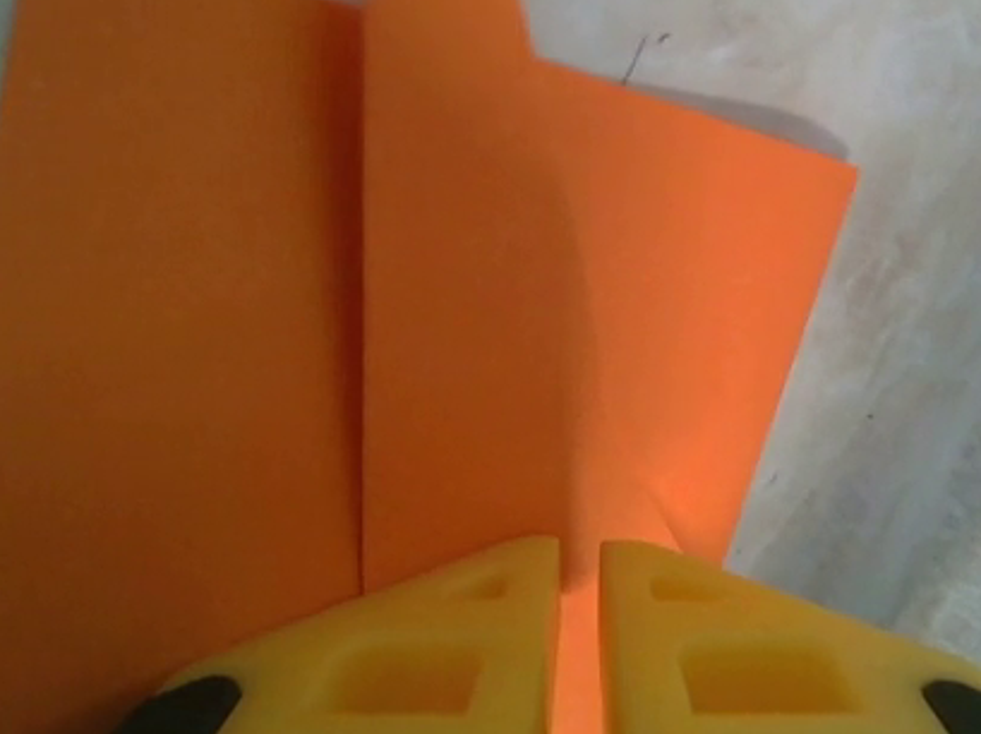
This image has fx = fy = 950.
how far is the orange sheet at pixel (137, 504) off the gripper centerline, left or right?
left: 28 millimetres

